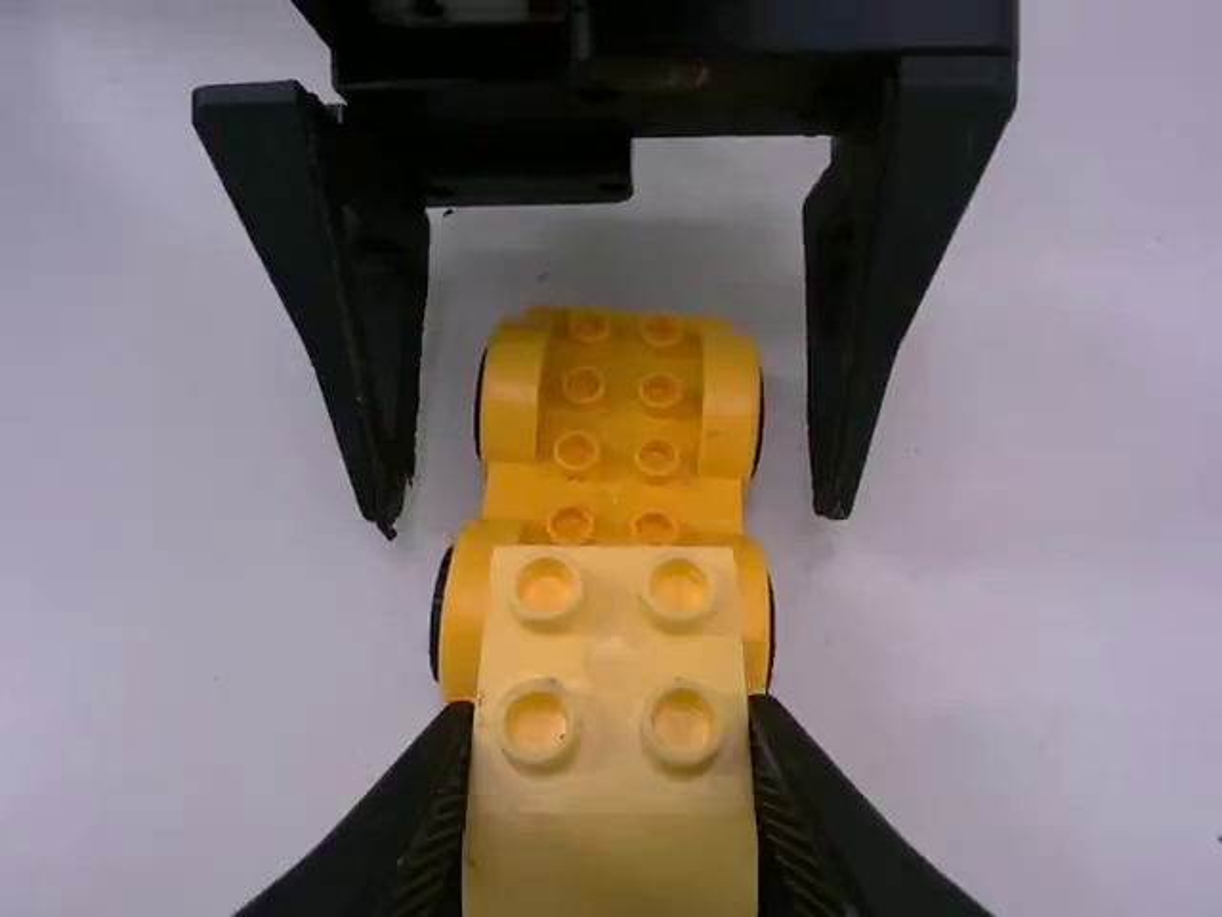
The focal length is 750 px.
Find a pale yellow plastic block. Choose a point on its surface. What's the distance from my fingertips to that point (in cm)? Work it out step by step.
Where the fingertips would meet: at (618, 742), depth: about 9.5 cm
Pale yellow plastic block: at (608, 801), depth: about 8.1 cm
Forward = object depth - fingertip depth = 8.1 - 9.5 = -1.4 cm
Right of the fingertips: about -0.1 cm
Down from the fingertips: about 0.1 cm
Straight-line distance = sqrt(forward^2 + right^2 + down^2) = sqrt((-1.4)^2 + (-0.1)^2 + 0.1^2) = 1.4 cm
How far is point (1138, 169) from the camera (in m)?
0.233
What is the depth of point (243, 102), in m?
0.117
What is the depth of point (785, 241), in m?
0.213
